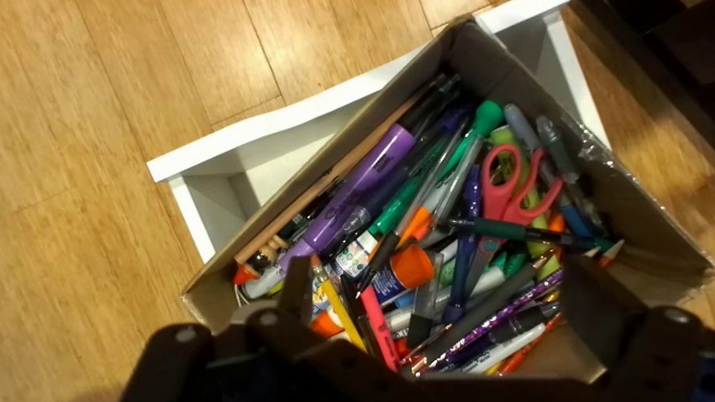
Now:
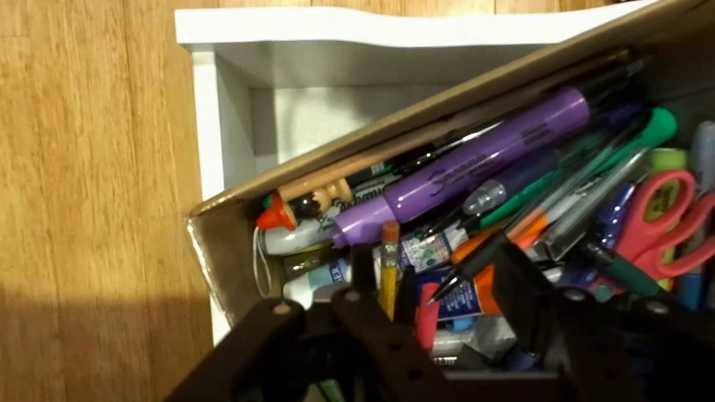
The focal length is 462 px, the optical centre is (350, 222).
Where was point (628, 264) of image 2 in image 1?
[496, 221]
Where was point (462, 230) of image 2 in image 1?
[371, 238]
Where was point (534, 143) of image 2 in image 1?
[385, 169]
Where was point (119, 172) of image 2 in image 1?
[174, 264]
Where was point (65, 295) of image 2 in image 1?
hidden
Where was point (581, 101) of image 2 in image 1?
[400, 132]
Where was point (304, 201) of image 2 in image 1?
[258, 258]
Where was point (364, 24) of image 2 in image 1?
[268, 122]
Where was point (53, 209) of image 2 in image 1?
[136, 311]
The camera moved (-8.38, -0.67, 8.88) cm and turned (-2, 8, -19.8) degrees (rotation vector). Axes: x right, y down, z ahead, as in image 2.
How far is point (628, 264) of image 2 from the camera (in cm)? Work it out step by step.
In image 1: (496, 221)
Lens distortion: small
Without the rotation = (496, 221) rotated by (2, -8, 19.8) degrees = (424, 243)
Disparity in x = 424 - 628 = -204 px
Pixels from centre = 424 - 350 = 74 px
Depth = (focal length × move right - pixels from centre × move ahead) / disparity = (462 × (-8.38) - 74 × 8.88) / (-204) = (-3871.56 - 657.12) / (-204) = -4528.68 / (-204) = 22.2 cm
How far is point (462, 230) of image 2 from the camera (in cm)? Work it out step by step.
In image 1: (371, 238)
Lens distortion: small
Without the rotation = (371, 238) rotated by (2, -8, 19.8) degrees = (304, 217)
Disparity in x = 304 - 462 = -158 px
Pixels from centre = 304 - 350 = -46 px
Depth = (focal length × move right - pixels from centre × move ahead) / disparity = (462 × (-8.38) - (-46) × 8.88) / (-158) = (-3871.56 - (-408.48)) / (-158) = -3463.08 / (-158) = 21.9 cm
